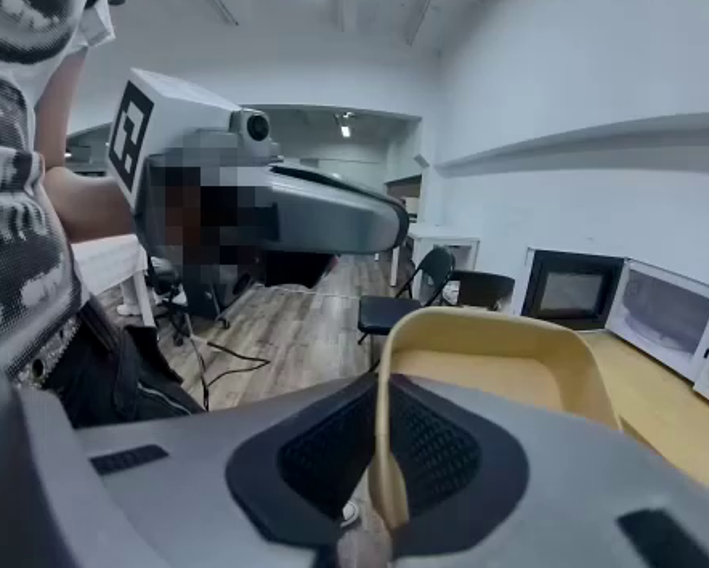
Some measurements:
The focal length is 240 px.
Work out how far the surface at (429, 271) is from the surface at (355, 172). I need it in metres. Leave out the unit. 4.18
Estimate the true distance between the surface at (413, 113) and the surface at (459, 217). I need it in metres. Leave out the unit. 1.58
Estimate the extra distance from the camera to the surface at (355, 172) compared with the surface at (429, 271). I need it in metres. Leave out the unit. 3.46
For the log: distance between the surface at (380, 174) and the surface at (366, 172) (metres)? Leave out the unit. 0.31
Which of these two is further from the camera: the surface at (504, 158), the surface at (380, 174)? surface at (380, 174)
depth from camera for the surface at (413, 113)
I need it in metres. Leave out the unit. 2.63
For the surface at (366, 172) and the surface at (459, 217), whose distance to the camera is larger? surface at (366, 172)
